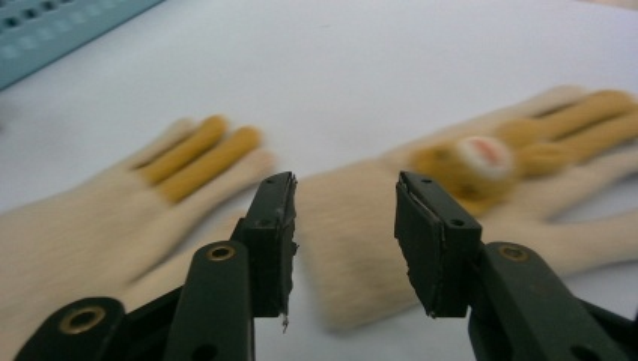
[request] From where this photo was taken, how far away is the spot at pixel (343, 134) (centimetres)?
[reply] About 20.3 cm
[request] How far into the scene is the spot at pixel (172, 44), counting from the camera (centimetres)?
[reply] About 28.5 cm
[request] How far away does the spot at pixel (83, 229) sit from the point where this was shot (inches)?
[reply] About 7.0 in
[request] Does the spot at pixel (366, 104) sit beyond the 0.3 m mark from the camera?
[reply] No
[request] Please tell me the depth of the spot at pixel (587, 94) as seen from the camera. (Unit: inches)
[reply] About 7.2 in
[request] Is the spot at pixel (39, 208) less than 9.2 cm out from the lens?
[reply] No
